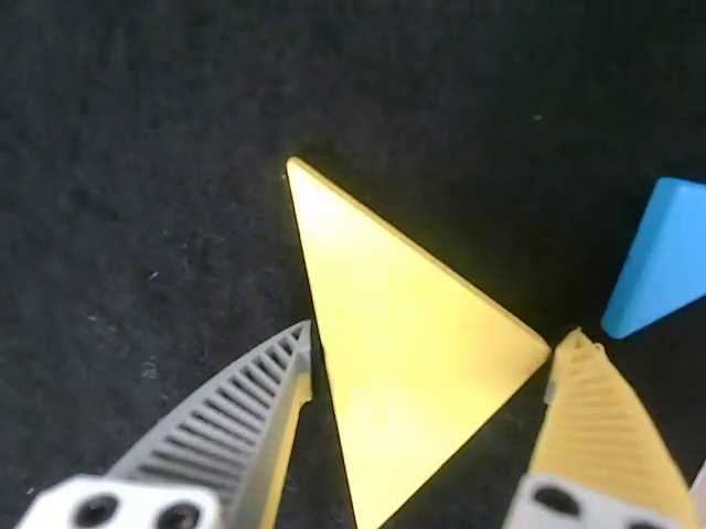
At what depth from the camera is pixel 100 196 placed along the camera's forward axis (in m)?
0.103

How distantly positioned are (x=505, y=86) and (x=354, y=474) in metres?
0.091

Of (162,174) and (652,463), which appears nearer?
(652,463)

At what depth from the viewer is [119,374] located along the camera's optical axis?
0.389 feet

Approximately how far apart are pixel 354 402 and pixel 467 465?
3.7cm

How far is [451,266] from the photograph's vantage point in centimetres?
10.6

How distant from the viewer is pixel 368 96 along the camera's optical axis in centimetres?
9.5

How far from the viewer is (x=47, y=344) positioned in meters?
0.116

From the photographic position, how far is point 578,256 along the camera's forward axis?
0.105 m

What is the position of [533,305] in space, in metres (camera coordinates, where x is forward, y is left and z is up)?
(0.109, -0.042, -0.010)

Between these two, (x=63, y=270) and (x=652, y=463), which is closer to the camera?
(x=652, y=463)

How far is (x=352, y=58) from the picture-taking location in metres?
0.093

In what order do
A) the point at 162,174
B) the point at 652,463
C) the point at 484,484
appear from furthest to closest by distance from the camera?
the point at 484,484 → the point at 162,174 → the point at 652,463

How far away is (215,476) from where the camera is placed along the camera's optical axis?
8.0 centimetres

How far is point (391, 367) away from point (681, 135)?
73 millimetres

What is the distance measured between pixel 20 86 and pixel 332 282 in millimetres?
71

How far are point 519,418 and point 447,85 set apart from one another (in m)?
0.078

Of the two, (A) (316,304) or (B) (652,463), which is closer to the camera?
(B) (652,463)

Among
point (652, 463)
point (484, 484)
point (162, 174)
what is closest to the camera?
point (652, 463)

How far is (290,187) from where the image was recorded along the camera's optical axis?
0.101 meters

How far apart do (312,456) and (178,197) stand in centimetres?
7.1

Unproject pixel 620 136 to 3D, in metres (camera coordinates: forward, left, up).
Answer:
(0.097, -0.053, 0.023)

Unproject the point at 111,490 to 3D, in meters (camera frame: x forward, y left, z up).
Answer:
(0.072, 0.033, -0.033)
